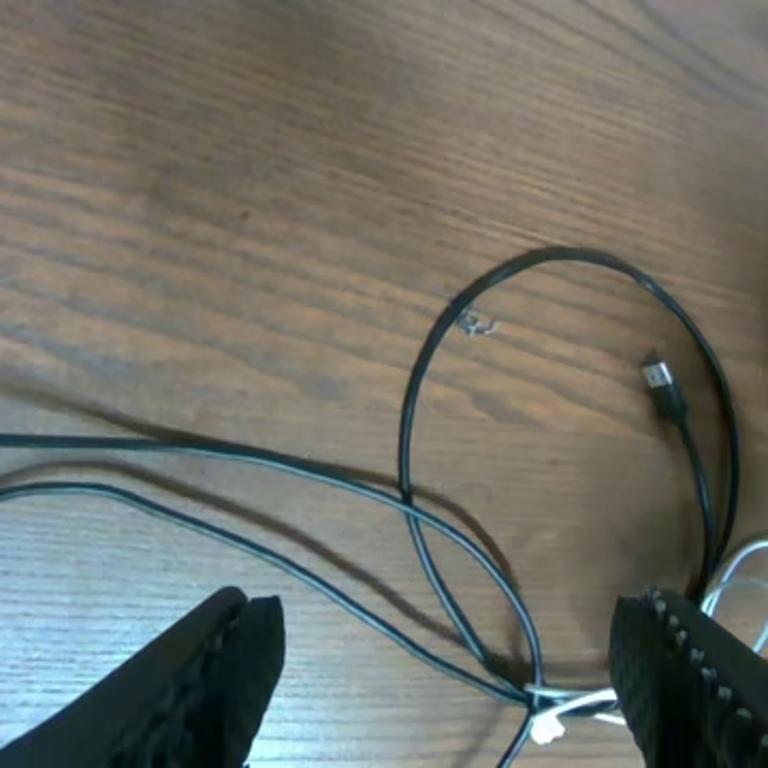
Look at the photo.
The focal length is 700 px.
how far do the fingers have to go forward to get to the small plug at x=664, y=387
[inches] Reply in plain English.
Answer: Approximately 10.0 in.
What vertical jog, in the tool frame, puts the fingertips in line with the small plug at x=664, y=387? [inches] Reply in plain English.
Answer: It's 3.5 in down.
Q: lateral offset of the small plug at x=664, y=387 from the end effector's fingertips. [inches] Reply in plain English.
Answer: Maybe 4.5 in to the right.
